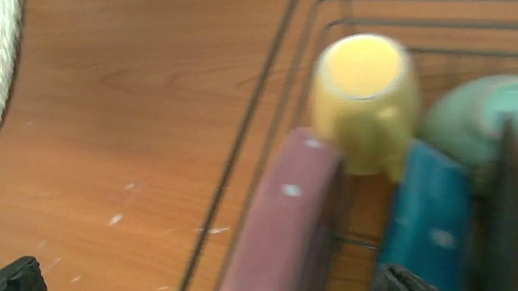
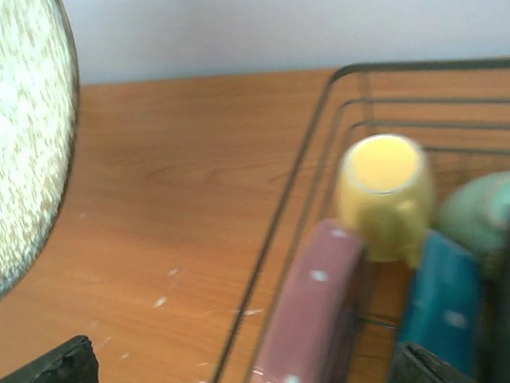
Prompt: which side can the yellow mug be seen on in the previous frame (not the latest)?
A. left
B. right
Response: B.

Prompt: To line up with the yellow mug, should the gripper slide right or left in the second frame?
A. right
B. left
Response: A.

